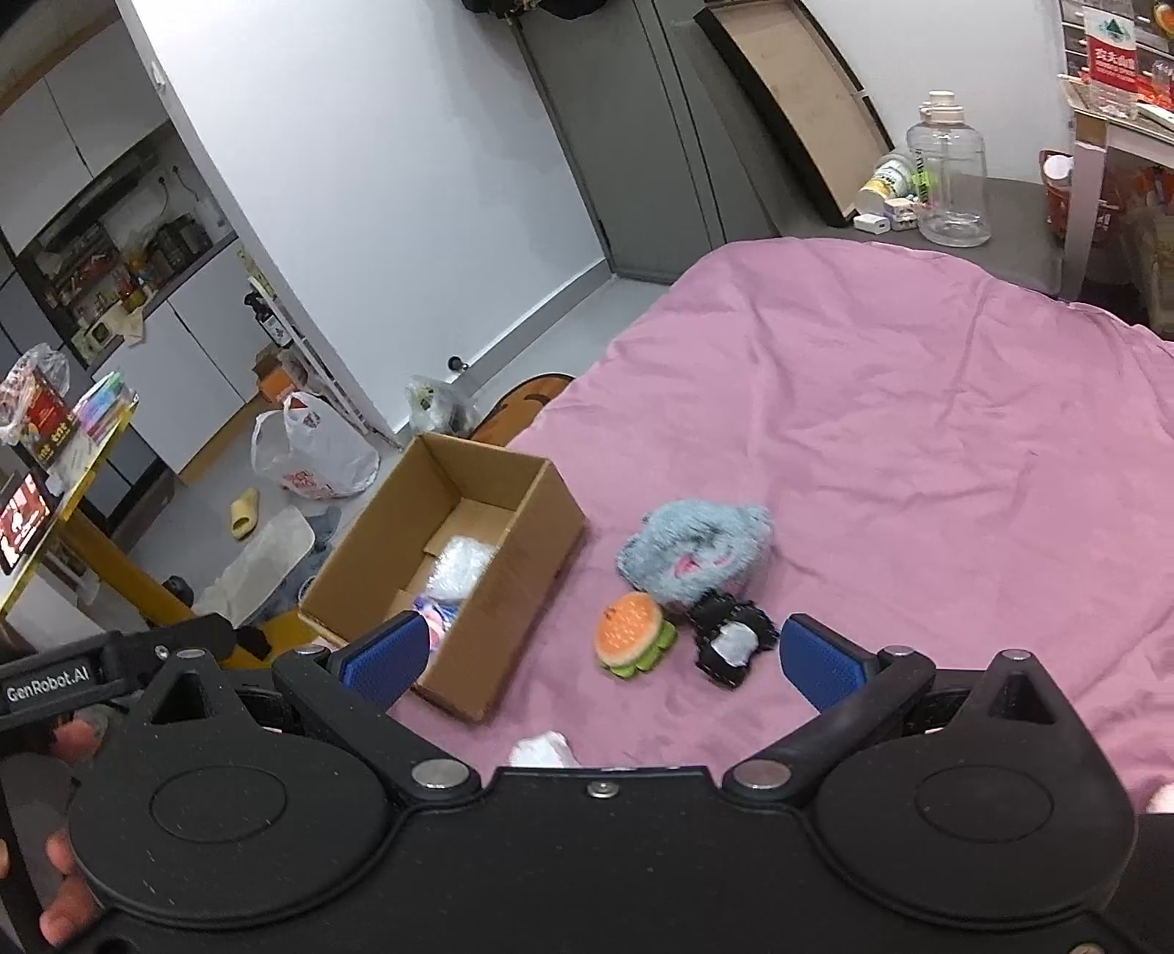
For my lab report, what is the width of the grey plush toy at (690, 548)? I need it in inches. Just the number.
3.1
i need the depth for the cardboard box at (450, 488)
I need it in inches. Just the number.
20.4
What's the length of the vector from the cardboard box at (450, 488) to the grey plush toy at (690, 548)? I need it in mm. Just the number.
268
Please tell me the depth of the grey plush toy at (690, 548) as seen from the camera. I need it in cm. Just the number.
35.1
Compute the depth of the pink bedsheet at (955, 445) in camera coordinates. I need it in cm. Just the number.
37.8
